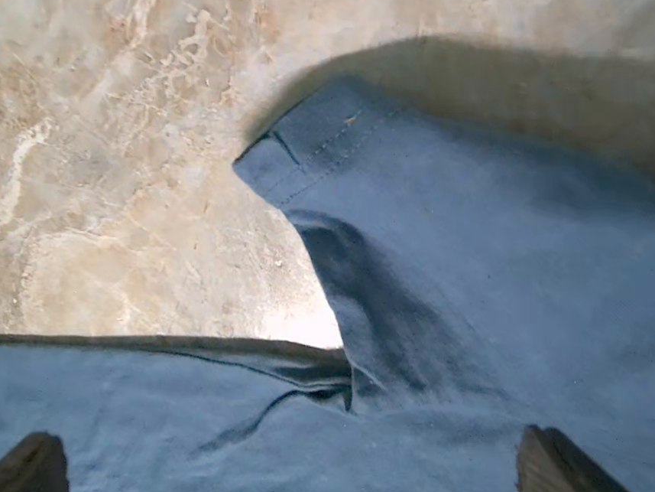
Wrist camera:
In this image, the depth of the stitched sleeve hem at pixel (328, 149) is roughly 0.150 meters.
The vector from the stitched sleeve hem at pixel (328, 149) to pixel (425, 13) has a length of 0.044 meters.
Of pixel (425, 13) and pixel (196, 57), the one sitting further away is pixel (196, 57).
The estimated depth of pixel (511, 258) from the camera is 0.145 meters.
